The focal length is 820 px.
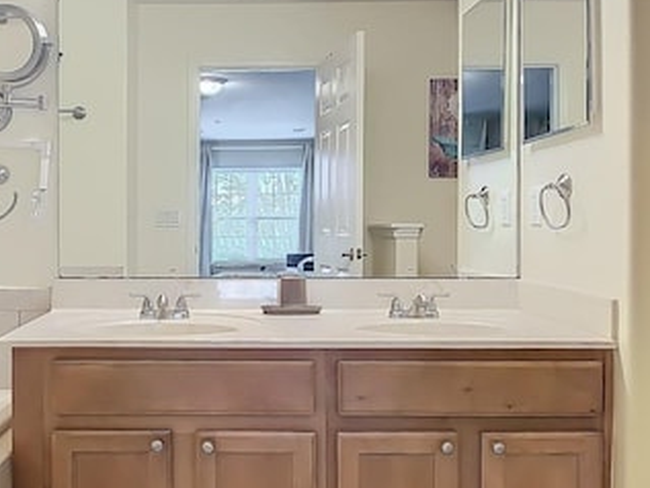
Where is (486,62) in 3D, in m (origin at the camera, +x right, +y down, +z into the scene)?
(0.51, -0.57, 2.66)

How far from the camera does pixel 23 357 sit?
78.7 inches

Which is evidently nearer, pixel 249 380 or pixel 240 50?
pixel 249 380

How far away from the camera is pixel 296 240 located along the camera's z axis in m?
2.60

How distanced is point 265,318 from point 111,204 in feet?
2.04

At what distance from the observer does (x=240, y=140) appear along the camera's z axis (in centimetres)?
258

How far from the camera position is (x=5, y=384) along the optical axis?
8.29 feet

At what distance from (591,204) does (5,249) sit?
5.69 feet

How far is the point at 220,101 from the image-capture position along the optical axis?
8.45 ft

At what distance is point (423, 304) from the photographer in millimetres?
2543

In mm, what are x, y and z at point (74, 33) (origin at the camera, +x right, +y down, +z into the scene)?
(-791, -664, 2528)

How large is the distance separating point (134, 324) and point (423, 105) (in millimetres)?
1142

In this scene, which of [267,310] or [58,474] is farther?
[267,310]

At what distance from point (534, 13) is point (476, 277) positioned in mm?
824

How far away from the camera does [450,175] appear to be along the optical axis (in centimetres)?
268

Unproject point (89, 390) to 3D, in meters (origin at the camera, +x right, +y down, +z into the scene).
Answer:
(-0.59, 0.36, 2.00)

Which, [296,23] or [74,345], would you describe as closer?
[74,345]

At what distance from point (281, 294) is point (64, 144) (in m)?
0.83

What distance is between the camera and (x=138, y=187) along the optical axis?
256 cm

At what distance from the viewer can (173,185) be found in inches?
101
